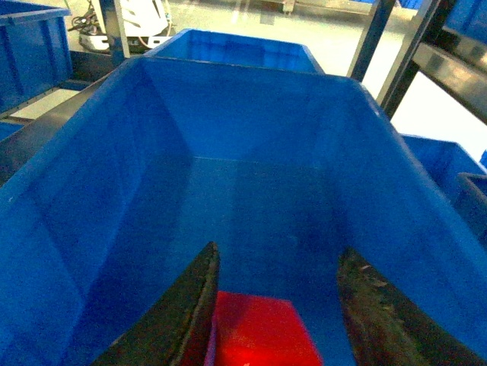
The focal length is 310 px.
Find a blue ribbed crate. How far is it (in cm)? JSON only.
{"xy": [154, 173], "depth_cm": 47.2}
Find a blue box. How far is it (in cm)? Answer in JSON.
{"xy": [195, 45], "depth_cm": 80.6}
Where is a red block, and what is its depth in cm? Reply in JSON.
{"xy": [261, 331], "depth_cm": 8.9}
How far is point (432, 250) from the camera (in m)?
0.23
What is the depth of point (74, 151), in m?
0.26
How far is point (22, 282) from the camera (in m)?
0.21
